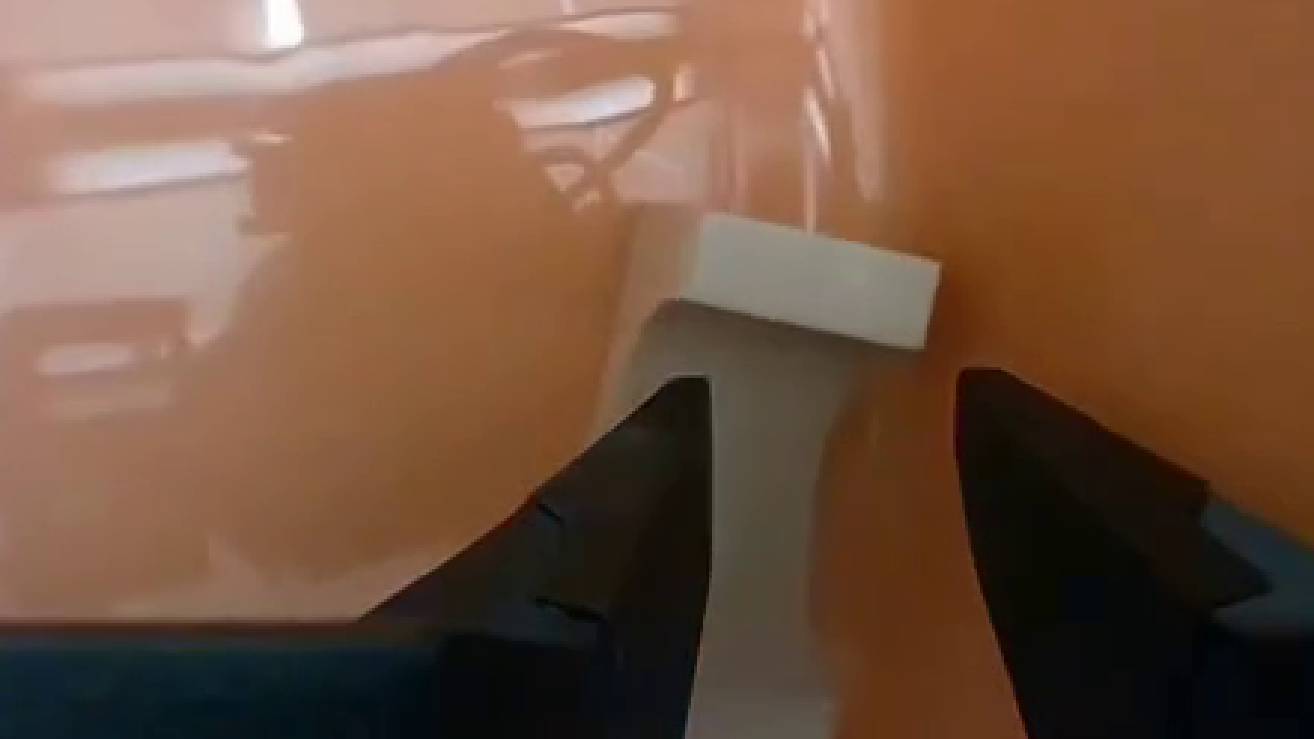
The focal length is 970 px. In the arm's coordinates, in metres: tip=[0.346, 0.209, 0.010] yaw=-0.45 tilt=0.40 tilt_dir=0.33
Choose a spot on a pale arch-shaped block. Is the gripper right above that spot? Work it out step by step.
Pale arch-shaped block: at (773, 356)
Spot straight below the gripper: (799, 415)
Offset right in the image ~ -0.003 m
Offset up in the image ~ 0.007 m
Image right, in the arm's axes = (cos(yaw), sin(yaw)) = (cos(-0.45), sin(-0.45)) = (0.900, -0.435)
Image up, in the arm's axes = (-sin(yaw), cos(yaw)) = (0.435, 0.900)
Move = offset right * image right + offset up * image up = -0.003 * (0.900, -0.435) + 0.007 * (0.435, 0.900) = (0.000, 0.008) m
Target = tip + move = (0.346, 0.209) + (0.000, 0.008) = (0.346, 0.217) m
Length of the move = sqrt(0.000**2 + 0.008**2) = 0.008 m
Lined up (within 0.02 m)? 0.008 < 0.02, so yes
